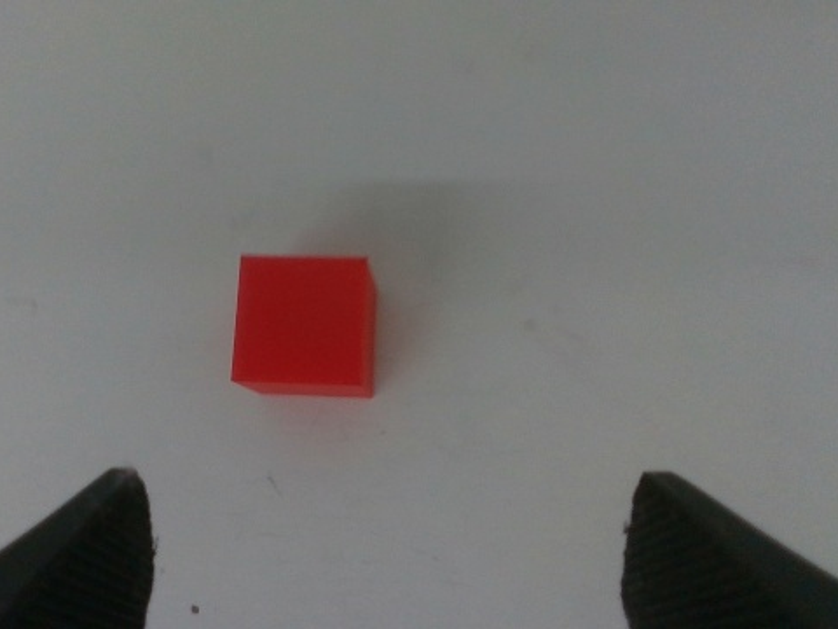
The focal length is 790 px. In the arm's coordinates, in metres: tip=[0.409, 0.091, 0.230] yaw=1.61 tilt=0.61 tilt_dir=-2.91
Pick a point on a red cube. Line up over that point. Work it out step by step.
Red cube: at (304, 296)
Going straight down, the gripper lands at: (430, 513)
Error right in the image ≈ -0.043 m
Error up in the image ≈ 0.077 m
Image right, in the arm's axes = (cos(yaw), sin(yaw)) = (cos(1.61), sin(1.61)) = (-0.039, 0.999)
Image up, in the arm's axes = (-sin(yaw), cos(yaw)) = (-0.999, -0.039)
Move = error right × image right + error up × image up = -0.043 × (-0.039, 0.999) + 0.077 × (-0.999, -0.039) = (-0.075, -0.046) m
Target = tip + move = (0.409, 0.091) + (-0.075, -0.046) = (0.334, 0.045) m
Distance to move = √((-0.075)² + (-0.046)²) = 0.088 m
Lined up before the move (within 0.02 m)? 0.088 ≥ 0.02, so no
